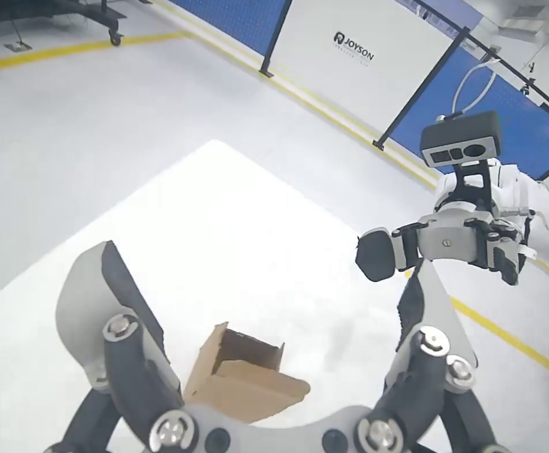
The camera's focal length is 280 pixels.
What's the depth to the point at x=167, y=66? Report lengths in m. 2.192 metres
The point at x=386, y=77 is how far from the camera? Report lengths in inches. 102.5 inches
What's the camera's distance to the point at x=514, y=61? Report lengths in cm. 302.2 centimetres
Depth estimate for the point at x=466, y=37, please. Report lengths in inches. 87.3 inches
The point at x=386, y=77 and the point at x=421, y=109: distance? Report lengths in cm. 45.3 centimetres
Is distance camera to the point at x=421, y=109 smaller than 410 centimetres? yes
